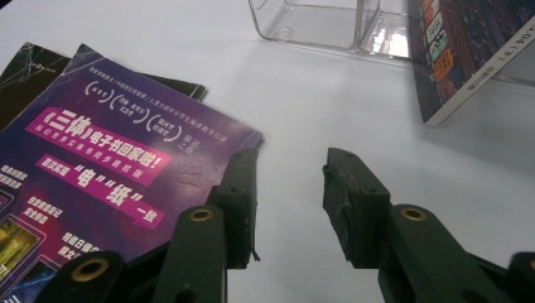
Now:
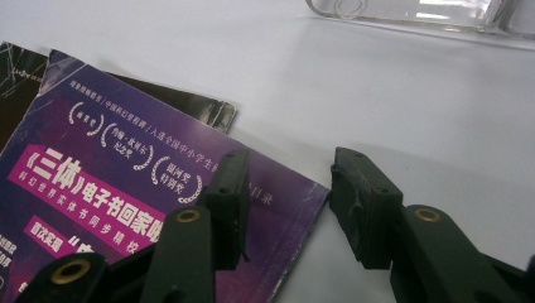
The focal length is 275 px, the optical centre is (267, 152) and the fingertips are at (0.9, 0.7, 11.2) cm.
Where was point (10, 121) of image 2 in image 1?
[27, 95]
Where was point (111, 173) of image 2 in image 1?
[115, 125]
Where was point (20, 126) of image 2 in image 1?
[42, 94]
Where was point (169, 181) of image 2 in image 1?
[159, 128]
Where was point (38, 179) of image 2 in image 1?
[52, 130]
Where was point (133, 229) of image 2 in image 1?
[128, 157]
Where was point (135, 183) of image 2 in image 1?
[133, 131]
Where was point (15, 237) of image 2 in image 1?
[27, 169]
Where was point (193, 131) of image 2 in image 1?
[179, 101]
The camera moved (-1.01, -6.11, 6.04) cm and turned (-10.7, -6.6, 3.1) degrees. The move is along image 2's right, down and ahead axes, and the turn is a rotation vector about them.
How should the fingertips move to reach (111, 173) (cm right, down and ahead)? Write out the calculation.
In image 1: (115, 125)
Lens distortion: small
Without the rotation = (115, 125) rotated by (10.7, 6.6, -3.1) degrees = (147, 82)
Parallax in y = 82 − 173 = -91 px
Pixels from centre = 82 − 152 = -70 px
Depth = (focal length × move down − pixels from centre × move ahead) / parallax = (275 × (-6.11) − (-70) × 6.04) / (-91) = (-1680.25 − (-422.8)) / (-91) = -1257.45 / (-91) = 13.8 cm
Right of the camera = (x − centre x) × depth / focal length = (111 − 267) × 13.8 / 275 = -7.8 cm
Down from the camera = (y − centre y) × depth / focal length = (173 − 152) × 13.8 / 275 = 1.1 cm
From the fingertips = (right, down, depth) − fingertips = (-7.8, 1.1, 13.8) − (0.9, 0.7, 11.2) = (-8.7, 0.4, 2.6) cm
Would the fingertips close on that exact spot? no
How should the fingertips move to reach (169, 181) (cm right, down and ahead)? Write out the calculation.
In image 1: (159, 128)
Lens distortion: small
Without the rotation = (159, 128) rotated by (10.7, 6.6, -3.1) degrees = (189, 82)
Parallax in y = 82 − 181 = -99 px
Pixels from centre = 82 − 152 = -70 px
Depth = (focal length × move down − pixels from centre × move ahead) / parallax = (275 × (-6.11) − (-70) × 6.04) / (-99) = (-1680.25 − (-422.8)) / (-99) = -1257.45 / (-99) = 12.7 cm
Right of the camera = (x − centre x) × depth / focal length = (169 − 267) × 12.7 / 275 = -4.5 cm
Down from the camera = (y − centre y) × depth / focal length = (181 − 152) × 12.7 / 275 = 1.3 cm
From the fingertips = (right, down, depth) − fingertips = (-4.5, 1.3, 12.7) − (0.9, 0.7, 11.2) = (-5.4, 0.6, 1.5) cm
Would the fingertips close on that exact spot? no
